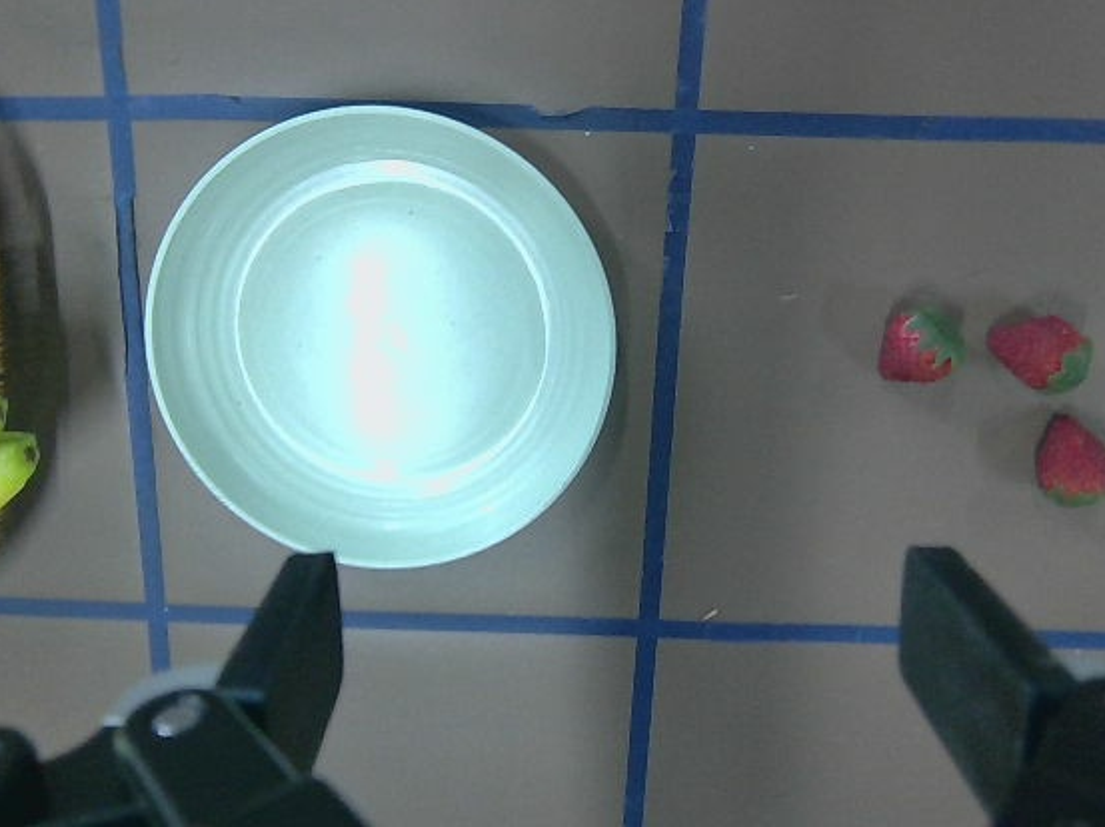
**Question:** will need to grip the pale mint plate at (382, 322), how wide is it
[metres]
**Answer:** 0.196 m

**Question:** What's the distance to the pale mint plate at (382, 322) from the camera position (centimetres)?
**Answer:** 40.7 cm

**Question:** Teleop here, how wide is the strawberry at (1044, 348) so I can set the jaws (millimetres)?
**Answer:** 35 mm

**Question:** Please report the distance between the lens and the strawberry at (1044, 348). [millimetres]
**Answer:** 385 mm

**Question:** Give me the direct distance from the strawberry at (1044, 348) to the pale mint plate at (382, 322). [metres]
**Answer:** 0.278 m

